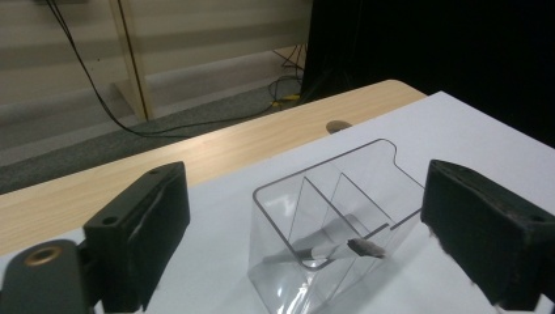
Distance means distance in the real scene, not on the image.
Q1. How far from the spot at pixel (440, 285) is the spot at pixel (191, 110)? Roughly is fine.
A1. around 61 inches

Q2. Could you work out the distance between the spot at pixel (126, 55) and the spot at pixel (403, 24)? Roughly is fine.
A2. around 45 inches

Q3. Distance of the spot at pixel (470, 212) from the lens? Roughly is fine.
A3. around 3 inches

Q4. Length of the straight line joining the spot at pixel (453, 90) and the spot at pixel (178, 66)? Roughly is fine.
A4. around 47 inches

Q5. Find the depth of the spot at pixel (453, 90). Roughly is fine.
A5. around 40 inches

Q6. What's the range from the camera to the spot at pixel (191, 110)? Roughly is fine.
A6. around 64 inches

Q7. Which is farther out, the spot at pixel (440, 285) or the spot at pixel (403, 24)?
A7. the spot at pixel (403, 24)

